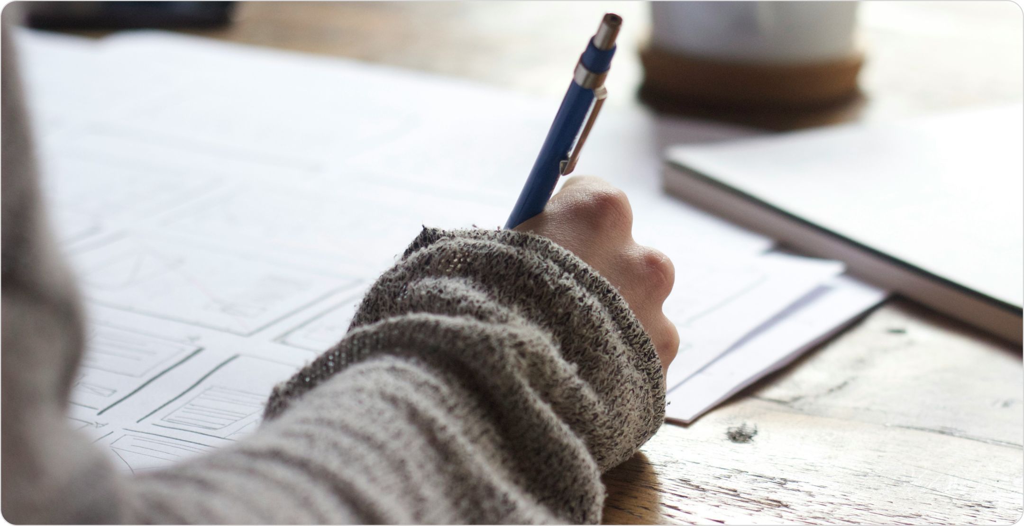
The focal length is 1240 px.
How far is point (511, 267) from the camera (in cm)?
39.7
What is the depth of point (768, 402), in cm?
46.3
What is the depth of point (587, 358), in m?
0.395
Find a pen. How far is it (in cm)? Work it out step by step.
Location: (571, 122)
Endpoints: (515, 226), (617, 15)
Span in the image = √((617 - 515)² + (226 - 15)²) = 234 px
Physical span ≈ 8.1 cm
Depth = focal length × physical span / span in the image = 1240 × 8.1 / 234 = 42.9 cm
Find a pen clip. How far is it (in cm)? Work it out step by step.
Location: (585, 132)
Endpoints: (563, 174), (603, 86)
Span in the image = √((603 - 563)² + (174 - 86)²) = 97 px
Physical span ≈ 3.4 cm
Depth = focal length × physical span / span in the image = 1240 × 3.4 / 97 = 43.5 cm
